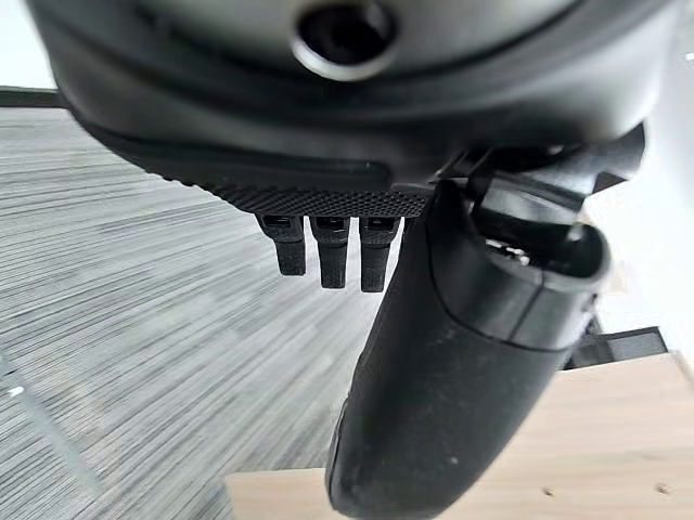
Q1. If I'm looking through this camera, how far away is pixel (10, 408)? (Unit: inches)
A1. Approximately 18.4 in

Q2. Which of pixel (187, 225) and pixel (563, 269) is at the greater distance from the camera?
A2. Pixel (187, 225)

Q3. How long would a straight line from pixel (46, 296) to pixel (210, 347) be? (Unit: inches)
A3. Approximately 11.8 in

